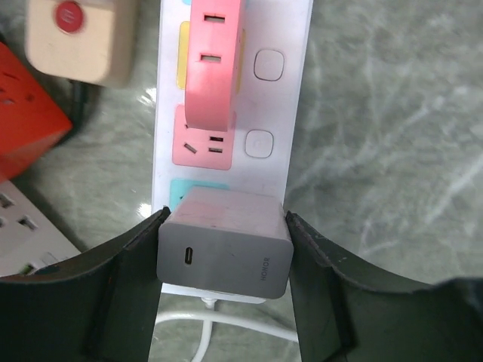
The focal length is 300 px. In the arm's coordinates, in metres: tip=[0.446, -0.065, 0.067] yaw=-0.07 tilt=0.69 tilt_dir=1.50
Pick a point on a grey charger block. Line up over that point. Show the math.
Grey charger block: at (223, 245)
Spot straight below the gripper: (228, 218)
Gap right in the picture ≈ -0.001 m
Gap up in the picture ≈ 0.001 m
Picture right, in the arm's axes = (cos(yaw), sin(yaw)) = (cos(-0.07), sin(-0.07)) = (0.998, -0.070)
Picture up, in the arm's axes = (-sin(yaw), cos(yaw)) = (0.070, 0.998)
Move = gap right · picture right + gap up · picture up = -0.001 · (0.998, -0.070) + 0.001 · (0.070, 0.998) = (-0.001, 0.001) m
Target = tip + move = (0.446, -0.065) + (-0.001, 0.001) = (0.445, -0.064) m
Distance to move = √((-0.001)² + 0.001²) = 0.001 m
Already lined up (within 0.02 m)? 0.001 < 0.02, so yes
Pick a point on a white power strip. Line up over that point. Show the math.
White power strip: at (284, 113)
Spot straight below the gripper: (228, 218)
Gap right in the picture ≈ 0.028 m
Gap up in the picture ≈ 0.053 m
Picture right, in the arm's axes = (cos(yaw), sin(yaw)) = (cos(-0.07), sin(-0.07)) = (0.998, -0.070)
Picture up, in the arm's axes = (-sin(yaw), cos(yaw)) = (0.070, 0.998)
Move = gap right · picture right + gap up · picture up = 0.028 · (0.998, -0.070) + 0.053 · (0.070, 0.998) = (0.032, 0.051) m
Target = tip + move = (0.446, -0.065) + (0.032, 0.051) = (0.478, -0.014) m
Distance to move = √(0.032² + 0.051²) = 0.060 m
Already lined up (within 0.02 m)? 0.060 ≥ 0.02, so no
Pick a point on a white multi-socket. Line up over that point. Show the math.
White multi-socket: at (23, 234)
Spot straight below the gripper: (228, 218)
Gap right in the picture ≈ -0.130 m
Gap up in the picture ≈ -0.021 m
Picture right, in the arm's axes = (cos(yaw), sin(yaw)) = (cos(-0.07), sin(-0.07)) = (0.998, -0.070)
Picture up, in the arm's axes = (-sin(yaw), cos(yaw)) = (0.070, 0.998)
Move = gap right · picture right + gap up · picture up = -0.130 · (0.998, -0.070) + (-0.021) · (0.070, 0.998) = (-0.131, -0.012) m
Target = tip + move = (0.446, -0.065) + (-0.131, -0.012) = (0.315, -0.077) m
Distance to move = √((-0.131)² + (-0.012)²) = 0.132 m
Already lined up (within 0.02 m)? 0.132 ≥ 0.02, so no
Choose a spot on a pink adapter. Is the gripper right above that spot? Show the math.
Pink adapter: at (213, 68)
Spot straight below the gripper: (228, 218)
Gap right in the picture ≈ -0.006 m
Gap up in the picture ≈ 0.069 m
Picture right, in the arm's axes = (cos(yaw), sin(yaw)) = (cos(-0.07), sin(-0.07)) = (0.998, -0.070)
Picture up, in the arm's axes = (-sin(yaw), cos(yaw)) = (0.070, 0.998)
Move = gap right · picture right + gap up · picture up = -0.006 · (0.998, -0.070) + 0.069 · (0.070, 0.998) = (-0.001, 0.069) m
Target = tip + move = (0.446, -0.065) + (-0.001, 0.069) = (0.445, 0.004) m
Distance to move = √((-0.001)² + 0.069²) = 0.069 m
Lined up (within 0.02 m)? 0.069 ≥ 0.02, so no
